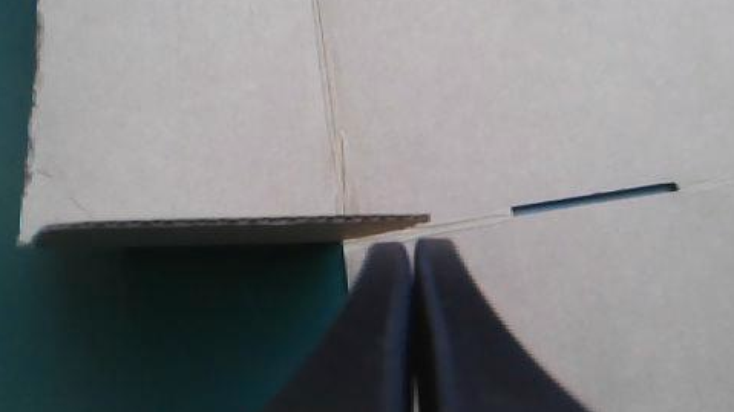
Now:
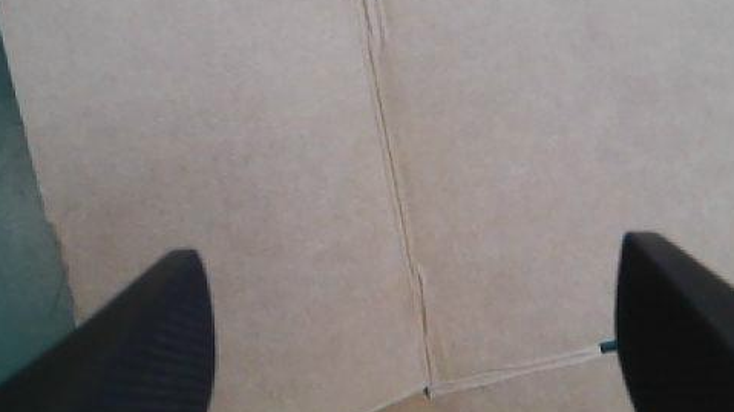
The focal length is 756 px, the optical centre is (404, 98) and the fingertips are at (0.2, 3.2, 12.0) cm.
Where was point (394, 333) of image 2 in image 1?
[313, 186]
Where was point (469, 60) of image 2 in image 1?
out of view
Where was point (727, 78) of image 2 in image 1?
[602, 2]
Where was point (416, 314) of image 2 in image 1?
[336, 171]
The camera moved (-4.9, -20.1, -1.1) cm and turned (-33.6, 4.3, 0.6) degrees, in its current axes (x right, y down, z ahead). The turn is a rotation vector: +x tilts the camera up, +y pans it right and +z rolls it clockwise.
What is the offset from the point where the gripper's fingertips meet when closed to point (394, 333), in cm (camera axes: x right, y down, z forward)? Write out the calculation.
Match in image 1: (313, 186)
Lens distortion: small
With the camera's turn undone = (313, 186) rotated by (33.6, -4.3, -0.6) degrees = (238, -287)
Shift in y = -287 − 333 = -620 px
Pixels from centre = -287 − 98 = -385 px
Depth = (focal length × move down − pixels from centre × move ahead) ÷ shift = (756 × (-20.1) − (-385) × (-1.1)) ÷ (-620) = (-15195.6 − 423.5) ÷ (-620) = -15619.1 ÷ (-620) = 25.2 cm
Right of the camera = (x − centre x) × depth ÷ focal length = (394 − 404) × 25.2 ÷ 756 = -0.3 cm
Down from the camera = (y − centre y) × depth ÷ focal length = (333 − 98) × 25.2 ÷ 756 = 7.8 cm
Offset = (right, down, depth) − fingertips = (-0.3, 7.8, 25.2) − (0.2, 3.2, 12.0) = (-0.5, 4.6, 13.2) cm
Between the fingers? no
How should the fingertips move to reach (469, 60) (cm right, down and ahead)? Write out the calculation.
Match in image 1: out of view, so can't triangulate
Estimated depth ≈ 24.5 cm
Right of the camera = (x − centre x) × depth ÷ focal length = (469 − 404) × 24.5 ÷ 756 = 2.1 cm
Down from the camera = (y − centre y) × depth ÷ focal length = (60 − 98) × 24.5 ÷ 756 = -1.2 cm
Offset = (right, down, depth) − fingertips = (2.1, -1.2, 24.5) − (0.2, 3.2, 12.0) = (1.9, -4.4, 12.5) cm
Between the fingers? no
